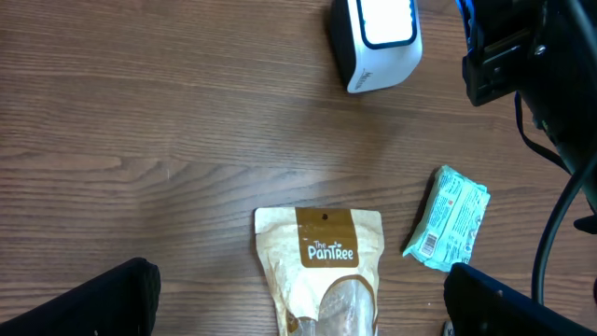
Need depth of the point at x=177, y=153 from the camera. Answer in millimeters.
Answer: I'd say 327 mm.
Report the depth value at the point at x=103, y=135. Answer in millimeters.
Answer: About 313 mm.
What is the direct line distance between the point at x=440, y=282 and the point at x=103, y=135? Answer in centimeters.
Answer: Just about 42.3 cm.
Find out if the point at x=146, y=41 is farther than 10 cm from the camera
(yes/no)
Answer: yes
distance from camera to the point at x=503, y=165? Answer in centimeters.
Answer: Its depth is about 42.9 cm.
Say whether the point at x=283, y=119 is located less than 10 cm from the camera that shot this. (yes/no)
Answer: no
